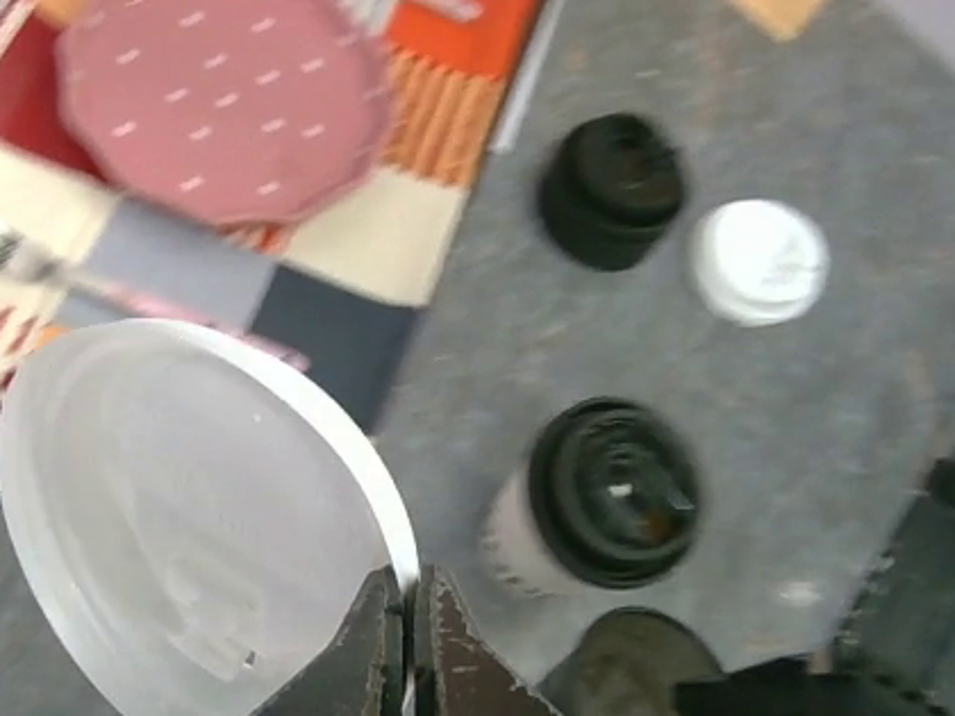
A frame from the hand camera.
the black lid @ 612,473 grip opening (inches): 3
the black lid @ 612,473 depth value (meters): 0.40
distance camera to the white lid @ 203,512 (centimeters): 16
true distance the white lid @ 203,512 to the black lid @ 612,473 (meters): 0.26
